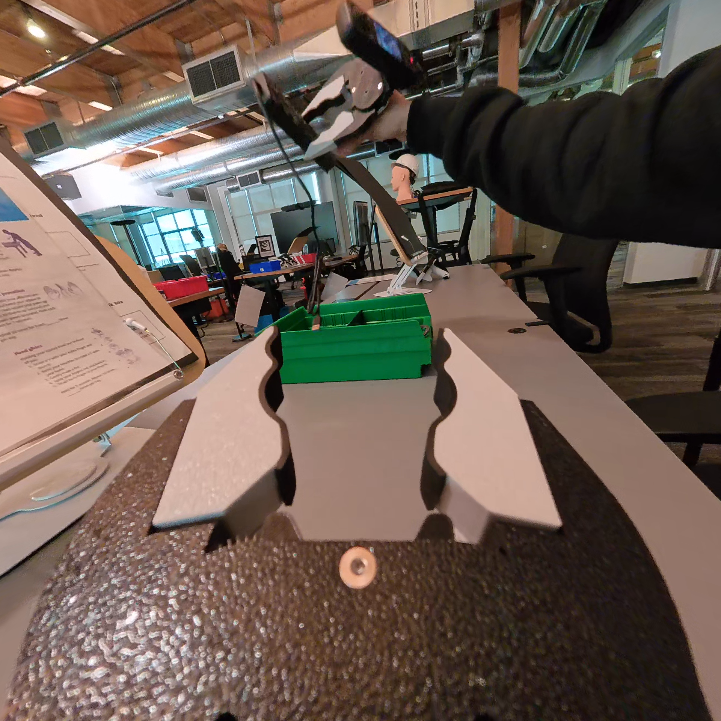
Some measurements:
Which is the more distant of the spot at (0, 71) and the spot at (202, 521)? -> the spot at (0, 71)
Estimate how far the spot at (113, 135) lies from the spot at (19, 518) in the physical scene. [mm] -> Estimated: 5374 mm.
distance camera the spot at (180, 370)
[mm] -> About 385 mm from the camera.
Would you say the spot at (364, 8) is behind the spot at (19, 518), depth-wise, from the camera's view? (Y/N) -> Y.
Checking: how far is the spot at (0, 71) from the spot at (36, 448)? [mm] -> It's about 5364 mm.
